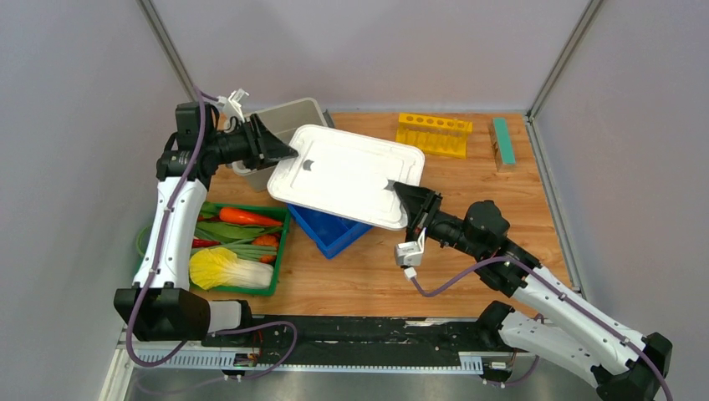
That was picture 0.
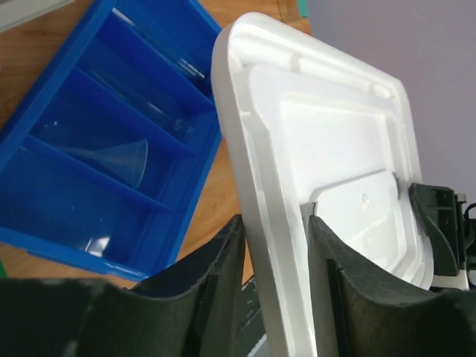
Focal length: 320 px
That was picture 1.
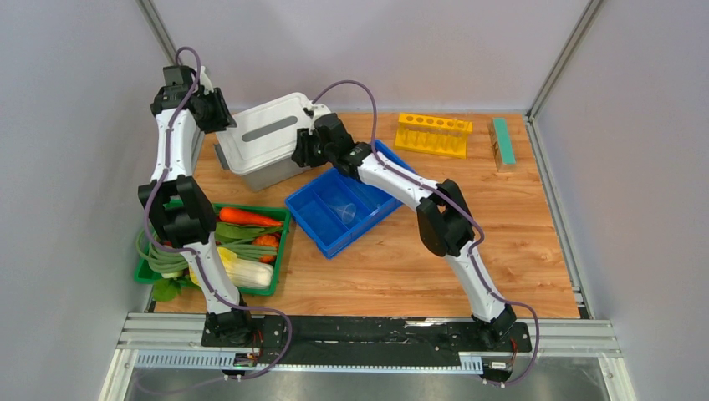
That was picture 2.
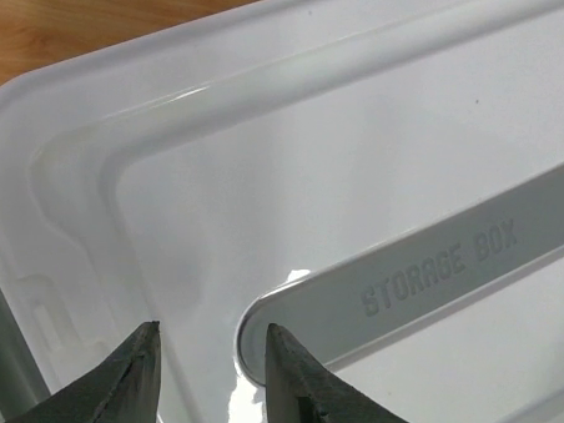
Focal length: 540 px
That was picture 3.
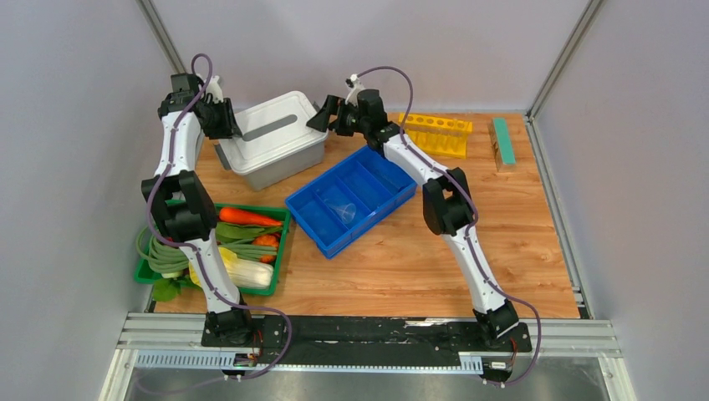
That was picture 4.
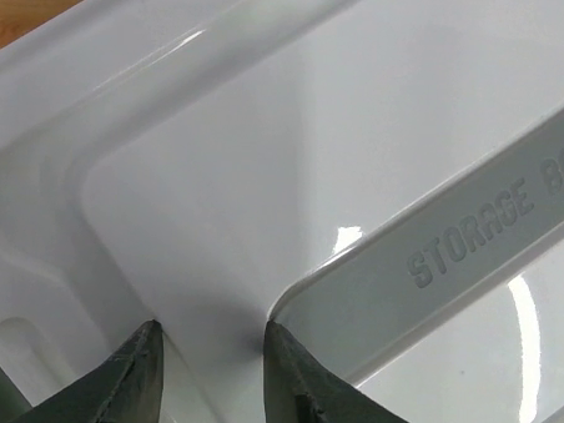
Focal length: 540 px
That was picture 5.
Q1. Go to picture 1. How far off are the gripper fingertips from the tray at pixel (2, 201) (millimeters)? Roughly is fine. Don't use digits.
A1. Three hundred eighteen millimetres

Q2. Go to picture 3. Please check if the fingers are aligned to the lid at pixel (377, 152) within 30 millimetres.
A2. No

